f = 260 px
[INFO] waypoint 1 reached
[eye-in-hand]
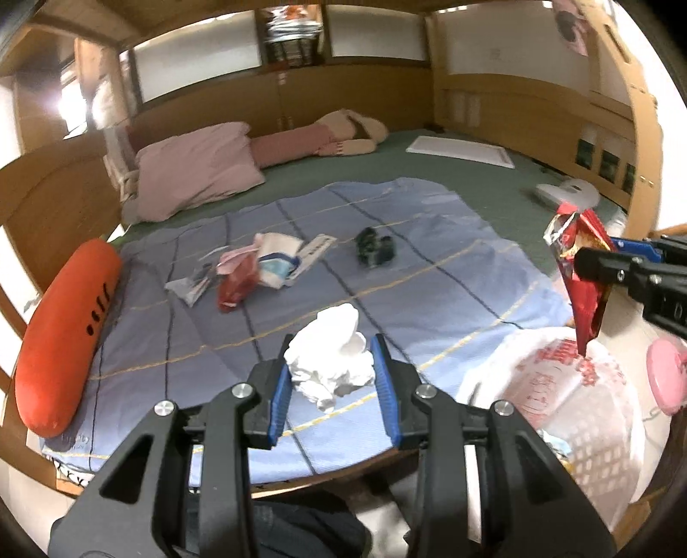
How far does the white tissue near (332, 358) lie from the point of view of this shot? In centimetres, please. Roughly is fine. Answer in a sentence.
The depth is 9 centimeters.
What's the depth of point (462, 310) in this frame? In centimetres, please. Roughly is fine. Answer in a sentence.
I'd say 36 centimeters.
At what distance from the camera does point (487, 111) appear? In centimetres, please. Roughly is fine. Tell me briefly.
111 centimeters from the camera.
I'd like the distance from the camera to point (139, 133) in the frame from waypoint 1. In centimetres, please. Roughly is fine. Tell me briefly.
Roughly 98 centimeters.
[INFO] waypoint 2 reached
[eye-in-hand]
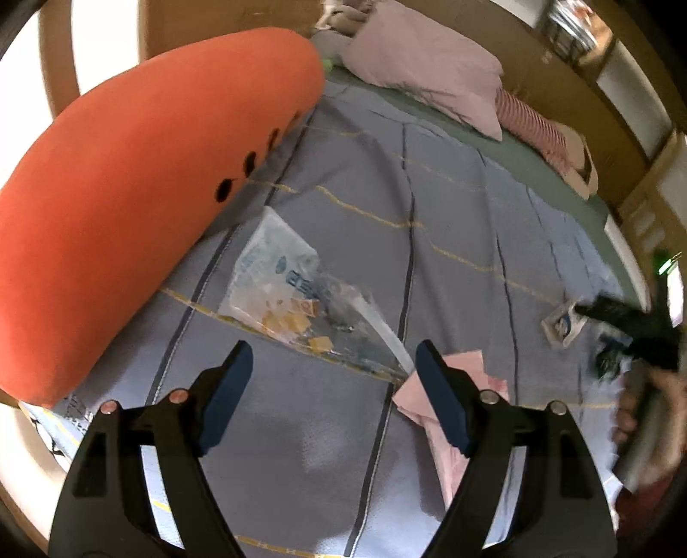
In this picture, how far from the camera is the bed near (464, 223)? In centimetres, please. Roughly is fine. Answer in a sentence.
The depth is 31 centimeters.
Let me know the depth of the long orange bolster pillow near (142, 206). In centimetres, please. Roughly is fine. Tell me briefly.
Estimated at 11 centimeters.
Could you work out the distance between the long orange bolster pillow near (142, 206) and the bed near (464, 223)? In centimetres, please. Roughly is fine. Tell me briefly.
About 34 centimeters, straight-line.
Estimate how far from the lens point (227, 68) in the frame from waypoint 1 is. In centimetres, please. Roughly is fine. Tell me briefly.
Approximately 103 centimeters.
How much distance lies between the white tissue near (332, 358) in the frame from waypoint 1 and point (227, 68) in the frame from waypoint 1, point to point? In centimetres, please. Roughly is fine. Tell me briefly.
Close to 162 centimeters.
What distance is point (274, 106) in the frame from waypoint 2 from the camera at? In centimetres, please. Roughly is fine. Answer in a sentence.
The camera is 18 centimeters from point (274, 106) in the frame from waypoint 2.
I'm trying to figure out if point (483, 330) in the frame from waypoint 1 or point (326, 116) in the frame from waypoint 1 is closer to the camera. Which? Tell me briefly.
point (483, 330) in the frame from waypoint 1
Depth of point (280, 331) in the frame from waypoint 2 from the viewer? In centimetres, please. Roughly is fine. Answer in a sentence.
The camera is 19 centimeters from point (280, 331) in the frame from waypoint 2.
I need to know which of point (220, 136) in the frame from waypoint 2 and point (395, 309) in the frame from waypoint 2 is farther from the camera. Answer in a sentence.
Point (395, 309) in the frame from waypoint 2 is farther.
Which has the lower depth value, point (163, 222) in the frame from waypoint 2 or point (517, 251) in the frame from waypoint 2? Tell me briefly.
Point (163, 222) in the frame from waypoint 2.
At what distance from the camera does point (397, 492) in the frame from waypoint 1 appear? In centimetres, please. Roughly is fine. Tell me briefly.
Somewhere near 31 centimeters.
